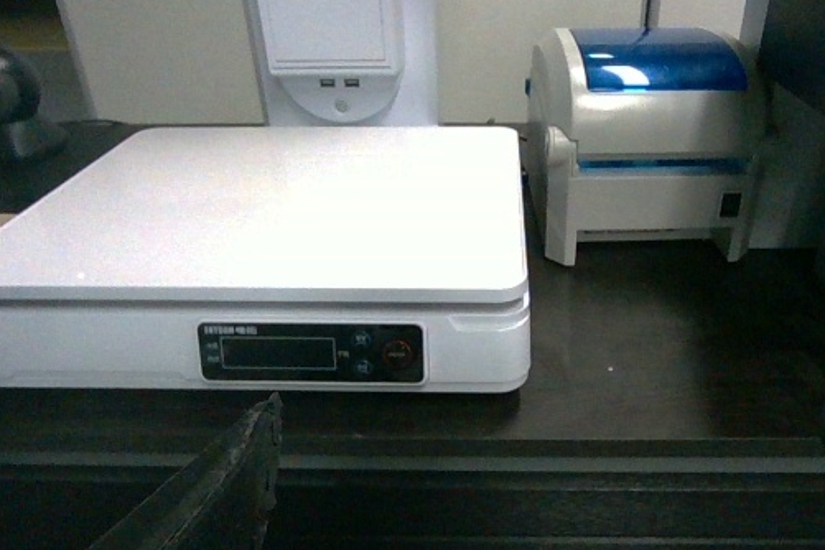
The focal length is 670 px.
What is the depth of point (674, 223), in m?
0.547
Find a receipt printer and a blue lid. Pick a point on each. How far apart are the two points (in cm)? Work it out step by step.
Receipt printer: at (644, 116), depth ≈ 50.0 cm
Blue lid: at (626, 69), depth ≈ 50.7 cm
Gap across the image ≈ 3.9 cm
Depth gap = 50.7 - 50.0 = 0.7 cm
Distance = √(gap across the image² + depth gap²) = √(3.9² + 0.7²) = 4.0 cm
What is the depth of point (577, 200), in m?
0.529
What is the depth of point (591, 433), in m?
0.396
